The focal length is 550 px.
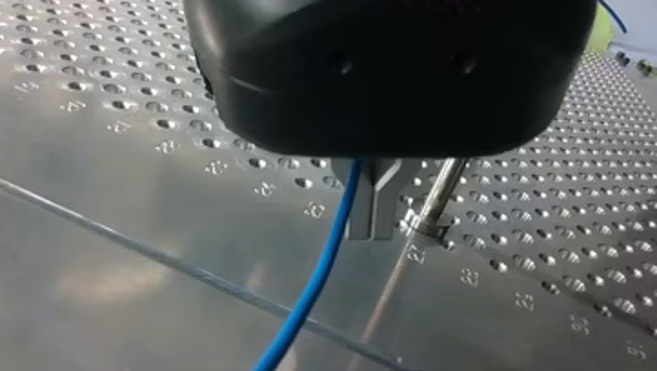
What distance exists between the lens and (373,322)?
0.524ft

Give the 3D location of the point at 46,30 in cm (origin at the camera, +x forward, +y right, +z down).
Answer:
(26.3, -13.2, -7.3)

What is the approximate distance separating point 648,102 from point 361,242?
1.558 feet

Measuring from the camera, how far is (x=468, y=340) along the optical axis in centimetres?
16.5

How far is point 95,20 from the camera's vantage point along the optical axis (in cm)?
29.0

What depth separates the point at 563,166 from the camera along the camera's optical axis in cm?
31.6

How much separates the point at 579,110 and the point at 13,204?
0.405 metres

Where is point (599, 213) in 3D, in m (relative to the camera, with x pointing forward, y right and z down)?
(0.274, 0.134, 0.014)

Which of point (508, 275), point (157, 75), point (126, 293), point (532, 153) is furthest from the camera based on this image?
point (532, 153)

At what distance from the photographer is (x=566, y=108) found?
427 mm

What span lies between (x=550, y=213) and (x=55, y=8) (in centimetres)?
26.7

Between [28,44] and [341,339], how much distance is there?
0.635 ft

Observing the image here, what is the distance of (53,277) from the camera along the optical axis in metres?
0.139

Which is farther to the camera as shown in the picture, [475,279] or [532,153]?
[532,153]

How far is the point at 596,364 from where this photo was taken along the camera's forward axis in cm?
17.4

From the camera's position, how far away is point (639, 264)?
24.1 centimetres

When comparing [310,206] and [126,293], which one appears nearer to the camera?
[126,293]

